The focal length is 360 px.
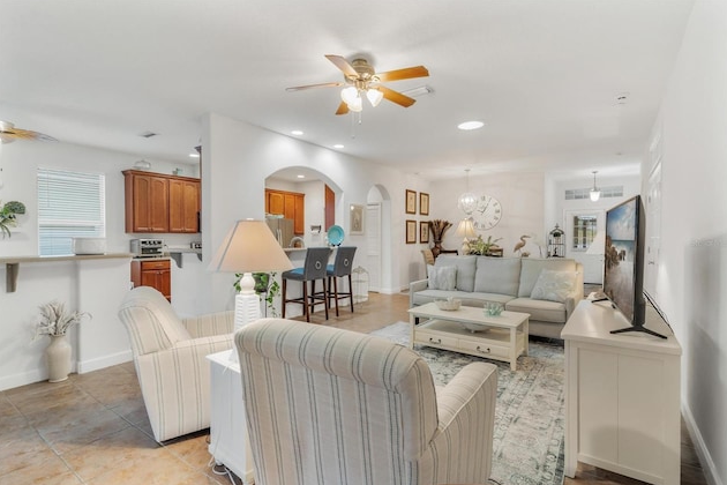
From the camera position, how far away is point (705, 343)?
6.13ft

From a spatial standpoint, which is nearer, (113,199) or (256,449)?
(256,449)

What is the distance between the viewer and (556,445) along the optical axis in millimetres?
2067

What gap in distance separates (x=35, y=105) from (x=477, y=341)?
4791 millimetres

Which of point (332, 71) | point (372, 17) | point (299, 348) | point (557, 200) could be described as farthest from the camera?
point (557, 200)

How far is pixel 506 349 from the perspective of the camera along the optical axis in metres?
3.23

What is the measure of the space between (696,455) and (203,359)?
9.24 ft

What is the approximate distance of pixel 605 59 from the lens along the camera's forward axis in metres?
2.58

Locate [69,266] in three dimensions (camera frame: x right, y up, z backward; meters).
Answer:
(-2.66, -0.21, -3.23)

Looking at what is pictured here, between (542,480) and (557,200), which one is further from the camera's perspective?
(557,200)

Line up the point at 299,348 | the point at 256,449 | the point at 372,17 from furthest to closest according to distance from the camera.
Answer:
the point at 372,17
the point at 256,449
the point at 299,348

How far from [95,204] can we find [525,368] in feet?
20.1

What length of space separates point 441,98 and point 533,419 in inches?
108

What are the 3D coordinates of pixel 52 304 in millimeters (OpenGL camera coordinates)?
(-2655, -526, -3049)

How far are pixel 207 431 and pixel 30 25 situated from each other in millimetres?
2686

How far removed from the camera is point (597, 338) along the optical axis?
171 cm

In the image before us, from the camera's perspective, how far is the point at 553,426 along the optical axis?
227 cm

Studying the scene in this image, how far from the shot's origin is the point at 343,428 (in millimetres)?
1085

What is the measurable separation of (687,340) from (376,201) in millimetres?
5774

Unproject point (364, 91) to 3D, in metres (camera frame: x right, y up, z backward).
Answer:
(0.00, 1.12, -2.66)

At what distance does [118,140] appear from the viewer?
15.8 ft

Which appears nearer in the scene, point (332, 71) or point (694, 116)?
point (694, 116)

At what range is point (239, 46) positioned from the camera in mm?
2405
